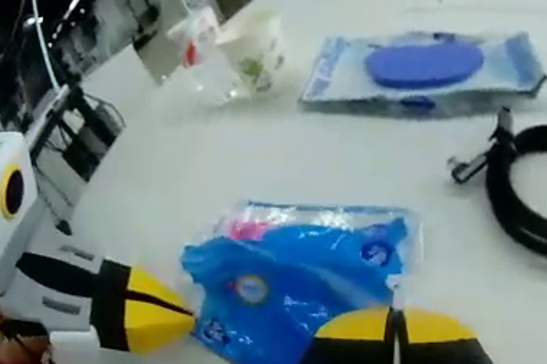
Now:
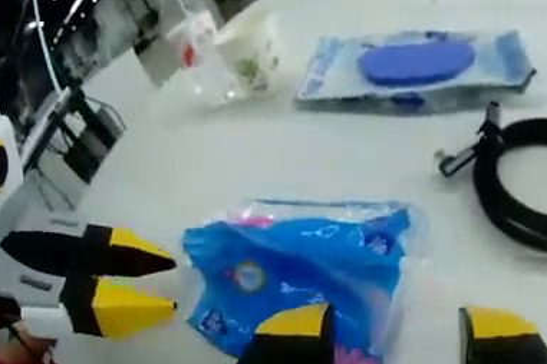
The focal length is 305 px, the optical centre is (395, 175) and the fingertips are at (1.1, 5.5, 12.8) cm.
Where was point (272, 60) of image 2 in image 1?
[276, 60]
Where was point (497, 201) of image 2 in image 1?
[511, 209]
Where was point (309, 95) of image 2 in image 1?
[315, 96]
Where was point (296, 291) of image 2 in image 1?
[298, 305]
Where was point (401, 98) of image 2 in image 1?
[411, 101]
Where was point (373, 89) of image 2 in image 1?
[382, 91]
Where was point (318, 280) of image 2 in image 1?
[319, 293]
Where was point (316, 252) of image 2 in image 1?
[319, 265]
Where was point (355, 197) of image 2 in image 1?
[362, 201]
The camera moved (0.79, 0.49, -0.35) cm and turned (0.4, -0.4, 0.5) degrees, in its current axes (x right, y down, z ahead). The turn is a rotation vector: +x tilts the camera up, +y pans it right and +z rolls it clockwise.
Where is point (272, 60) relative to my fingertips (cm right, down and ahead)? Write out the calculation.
Match in image 1: (276, 60)
Lens distortion: too large to triangulate
Depth ≈ 27.3 cm
Right of the camera ≈ -12.3 cm
Down from the camera ≈ -11.5 cm
Offset = (right, down, depth) − fingertips = (-12.3, -11.5, 27.3) − (1.1, 5.5, 12.8) = (-13.4, -17.0, 14.5) cm
Would closing now pinch that exact spot? no
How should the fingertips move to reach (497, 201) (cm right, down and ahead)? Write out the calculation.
Match in image 1: (511, 209)
Lens distortion: too large to triangulate
Depth ≈ 15.8 cm
Right of the camera ≈ 5.5 cm
Down from the camera ≈ 1.4 cm
Offset = (right, down, depth) − fingertips = (5.5, 1.4, 15.8) − (1.1, 5.5, 12.8) = (4.4, -4.1, 3.0) cm
Would closing now pinch that exact spot? no
